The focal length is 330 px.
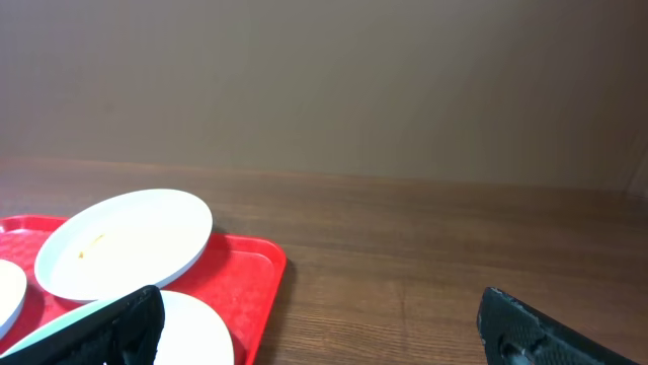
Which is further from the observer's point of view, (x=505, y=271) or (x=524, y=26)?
(x=524, y=26)

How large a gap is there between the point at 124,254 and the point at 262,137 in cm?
30.1

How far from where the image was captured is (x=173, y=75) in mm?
565

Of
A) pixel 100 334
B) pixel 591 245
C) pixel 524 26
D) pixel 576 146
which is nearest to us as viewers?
pixel 100 334

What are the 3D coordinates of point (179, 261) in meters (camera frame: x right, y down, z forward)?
(-0.158, 0.089, 0.366)

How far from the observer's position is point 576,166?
57.1 cm

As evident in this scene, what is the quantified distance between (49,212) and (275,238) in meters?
0.35

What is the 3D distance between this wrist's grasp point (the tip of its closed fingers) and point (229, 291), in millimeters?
277

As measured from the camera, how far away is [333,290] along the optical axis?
352mm

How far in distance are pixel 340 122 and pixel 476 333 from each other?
38.1cm

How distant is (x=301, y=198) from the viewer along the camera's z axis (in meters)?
0.53

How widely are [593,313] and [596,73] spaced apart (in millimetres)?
378

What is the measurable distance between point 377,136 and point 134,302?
0.53 m

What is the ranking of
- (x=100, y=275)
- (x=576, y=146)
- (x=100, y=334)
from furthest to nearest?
1. (x=576, y=146)
2. (x=100, y=275)
3. (x=100, y=334)

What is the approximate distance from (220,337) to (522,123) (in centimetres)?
55.4

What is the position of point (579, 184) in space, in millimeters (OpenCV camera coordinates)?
(465, 5, 585)

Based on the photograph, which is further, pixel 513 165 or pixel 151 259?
pixel 513 165

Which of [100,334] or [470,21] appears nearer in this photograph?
[100,334]

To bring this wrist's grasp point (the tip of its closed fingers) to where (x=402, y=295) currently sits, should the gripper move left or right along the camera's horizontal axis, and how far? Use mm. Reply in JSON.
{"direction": "right", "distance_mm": 86}

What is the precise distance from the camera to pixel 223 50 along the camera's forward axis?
540mm

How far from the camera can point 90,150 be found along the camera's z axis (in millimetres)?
645

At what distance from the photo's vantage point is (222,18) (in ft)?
1.70

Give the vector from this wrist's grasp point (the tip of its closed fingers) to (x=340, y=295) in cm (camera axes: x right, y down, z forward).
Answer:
(2.1, 8.5, 25.0)

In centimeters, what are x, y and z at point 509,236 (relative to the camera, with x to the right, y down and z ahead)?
(25.9, 7.6, 44.8)

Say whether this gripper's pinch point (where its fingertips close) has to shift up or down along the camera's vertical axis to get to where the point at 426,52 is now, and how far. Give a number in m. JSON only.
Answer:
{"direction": "up", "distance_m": 0.237}

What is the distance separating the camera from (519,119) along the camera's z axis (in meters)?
0.54

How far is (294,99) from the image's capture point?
56.5 centimetres
